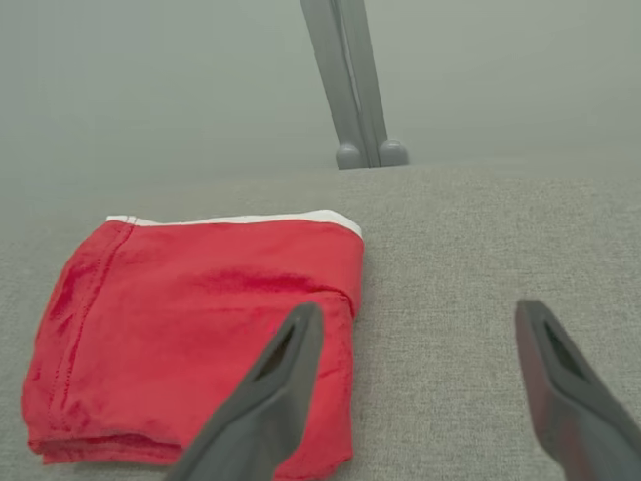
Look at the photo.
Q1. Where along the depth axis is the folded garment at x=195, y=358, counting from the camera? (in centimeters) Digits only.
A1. 23

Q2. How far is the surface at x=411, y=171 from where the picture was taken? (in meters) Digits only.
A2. 0.42

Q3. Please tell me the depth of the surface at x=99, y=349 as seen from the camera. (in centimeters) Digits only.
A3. 25

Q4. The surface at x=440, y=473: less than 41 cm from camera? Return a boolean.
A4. true

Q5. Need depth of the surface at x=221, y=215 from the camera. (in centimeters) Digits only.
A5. 41

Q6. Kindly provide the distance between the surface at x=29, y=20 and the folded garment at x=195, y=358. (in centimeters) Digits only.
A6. 71

